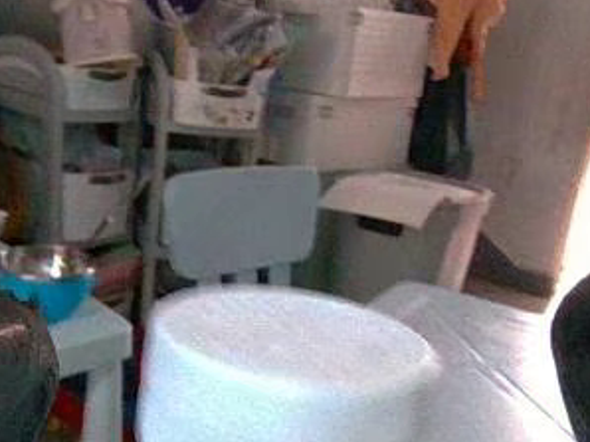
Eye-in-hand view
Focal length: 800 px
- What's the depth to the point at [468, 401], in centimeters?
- 43.4 cm
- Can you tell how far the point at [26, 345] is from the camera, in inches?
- 3.5 in
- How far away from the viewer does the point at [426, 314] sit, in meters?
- 0.574 m
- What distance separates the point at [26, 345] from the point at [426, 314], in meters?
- 0.503 m
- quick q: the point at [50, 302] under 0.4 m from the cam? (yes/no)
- no
